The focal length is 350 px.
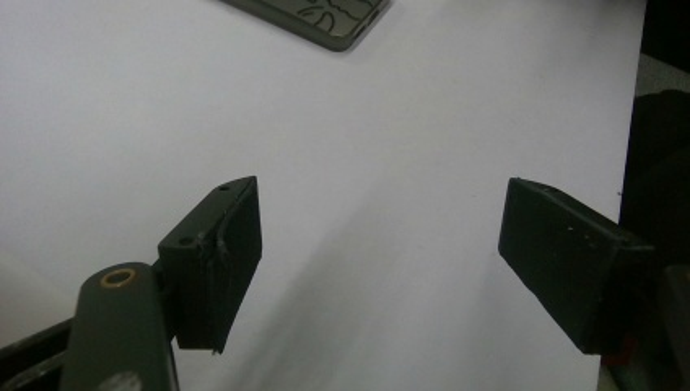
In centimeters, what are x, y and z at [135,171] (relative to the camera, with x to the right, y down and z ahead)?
(-9.3, -1.0, 15.7)

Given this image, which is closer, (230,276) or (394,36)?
(230,276)

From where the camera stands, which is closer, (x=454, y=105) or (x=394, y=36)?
(x=454, y=105)

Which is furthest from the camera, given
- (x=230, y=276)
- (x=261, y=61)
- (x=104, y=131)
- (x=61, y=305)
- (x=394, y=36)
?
(x=394, y=36)

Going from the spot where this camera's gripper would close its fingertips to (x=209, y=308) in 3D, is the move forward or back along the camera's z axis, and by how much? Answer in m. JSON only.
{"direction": "back", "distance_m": 0.044}

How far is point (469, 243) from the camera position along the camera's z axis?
15.9cm

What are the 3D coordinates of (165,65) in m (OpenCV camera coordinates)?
(-0.098, -0.071, 0.193)

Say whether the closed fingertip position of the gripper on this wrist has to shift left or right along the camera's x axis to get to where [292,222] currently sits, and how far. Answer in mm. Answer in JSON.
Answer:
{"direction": "left", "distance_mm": 33}

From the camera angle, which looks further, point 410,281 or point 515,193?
point 410,281

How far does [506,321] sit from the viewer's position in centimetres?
14.2

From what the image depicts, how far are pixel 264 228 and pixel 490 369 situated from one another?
0.104 metres

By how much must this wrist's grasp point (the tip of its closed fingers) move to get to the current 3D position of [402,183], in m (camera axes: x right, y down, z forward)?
(0.018, -0.012, 0.059)

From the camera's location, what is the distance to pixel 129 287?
0.207ft

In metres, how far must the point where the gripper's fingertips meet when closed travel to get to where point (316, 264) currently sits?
0.045

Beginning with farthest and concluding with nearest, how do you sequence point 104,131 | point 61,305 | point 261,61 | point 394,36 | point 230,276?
point 394,36 → point 261,61 → point 104,131 → point 61,305 → point 230,276

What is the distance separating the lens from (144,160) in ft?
0.526

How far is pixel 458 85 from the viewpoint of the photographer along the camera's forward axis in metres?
0.215

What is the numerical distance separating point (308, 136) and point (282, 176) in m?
0.028

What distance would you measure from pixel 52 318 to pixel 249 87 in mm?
134

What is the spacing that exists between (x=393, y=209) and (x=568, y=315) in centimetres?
9.4

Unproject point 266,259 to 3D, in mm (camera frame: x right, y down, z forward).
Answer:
(-31, 26, 143)

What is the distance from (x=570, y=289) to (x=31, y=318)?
165 millimetres

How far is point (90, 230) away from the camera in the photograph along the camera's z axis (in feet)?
0.461

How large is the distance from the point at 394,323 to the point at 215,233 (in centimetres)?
8.9

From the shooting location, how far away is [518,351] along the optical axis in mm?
136

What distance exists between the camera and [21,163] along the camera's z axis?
0.153 meters

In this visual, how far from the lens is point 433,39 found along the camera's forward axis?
9.29 inches
